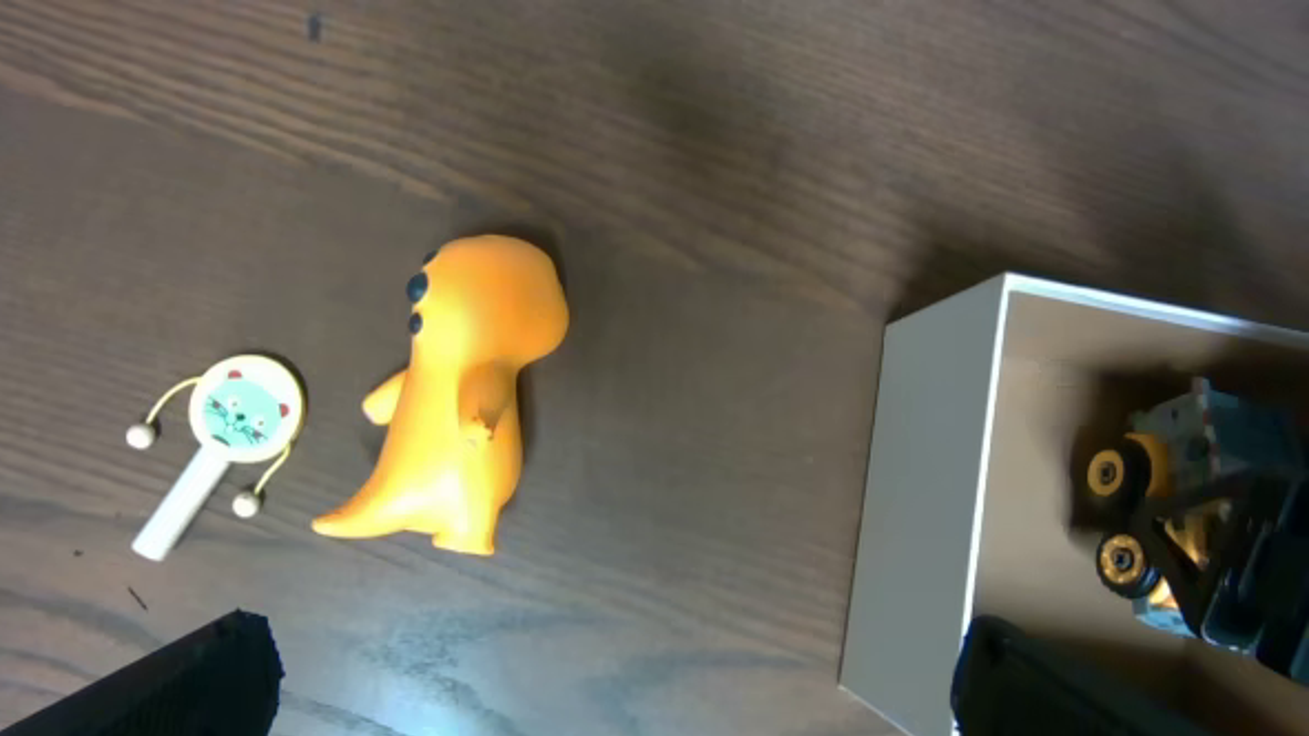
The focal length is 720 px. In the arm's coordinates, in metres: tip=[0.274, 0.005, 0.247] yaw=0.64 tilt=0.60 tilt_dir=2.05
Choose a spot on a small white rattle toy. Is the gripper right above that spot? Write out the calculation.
Small white rattle toy: pixel (249, 397)
Where the gripper would land: (546, 540)
Error right in the image ≈ -0.141 m
Error up in the image ≈ 0.065 m
Image right, in the arm's axes = (cos(yaw), sin(yaw)) = (cos(0.64), sin(0.64)) = (0.802, 0.597)
Image up, in the arm's axes = (-sin(yaw), cos(yaw)) = (-0.597, 0.802)
Move = error right · image right + error up · image up = -0.141 · (0.802, 0.597) + 0.065 · (-0.597, 0.802) = (-0.152, -0.032) m
New position = tip + move = (0.274, 0.005) + (-0.152, -0.032) = (0.122, -0.027) m
Length of the move = √((-0.152)² + (-0.032)²) = 0.155 m
Lined up (within 0.02 m)? 0.155 ≥ 0.02, so no
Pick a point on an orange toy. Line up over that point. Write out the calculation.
Orange toy: pixel (490, 320)
Where the gripper would land: (546, 540)
Error right in the image ≈ -0.027 m
Error up in the image ≈ 0.093 m
Image right, in the arm's axes = (cos(yaw), sin(yaw)) = (cos(0.64), sin(0.64)) = (0.802, 0.597)
Image up, in the arm's axes = (-sin(yaw), cos(yaw)) = (-0.597, 0.802)
Move = error right · image right + error up · image up = -0.027 · (0.802, 0.597) + 0.093 · (-0.597, 0.802) = (-0.077, 0.058) m
New position = tip + move = (0.274, 0.005) + (-0.077, 0.058) = (0.197, 0.063) m
Length of the move = √((-0.077)² + 0.058²) = 0.096 m
Lined up to begin with (within 0.02 m)? 0.096 ≥ 0.02, so no
